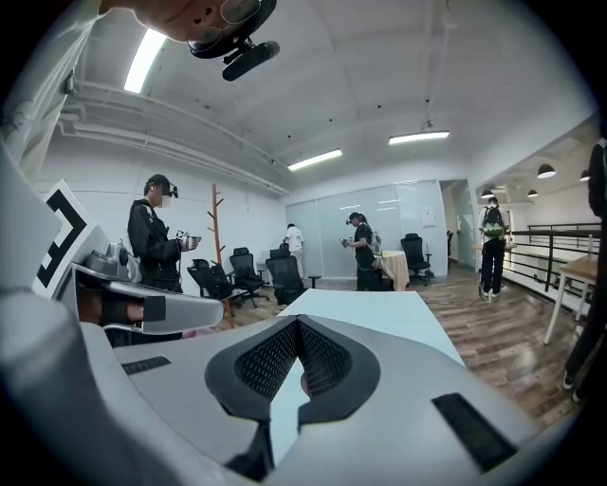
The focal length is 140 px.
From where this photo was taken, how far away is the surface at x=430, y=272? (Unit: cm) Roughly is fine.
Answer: 255 centimeters
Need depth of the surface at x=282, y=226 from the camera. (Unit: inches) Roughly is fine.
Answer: 167 inches
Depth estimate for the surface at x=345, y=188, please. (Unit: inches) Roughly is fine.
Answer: 139 inches
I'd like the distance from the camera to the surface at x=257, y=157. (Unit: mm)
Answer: 2909 millimeters
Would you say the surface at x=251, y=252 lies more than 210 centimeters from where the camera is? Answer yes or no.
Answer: yes
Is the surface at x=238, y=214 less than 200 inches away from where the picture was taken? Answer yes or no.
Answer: yes
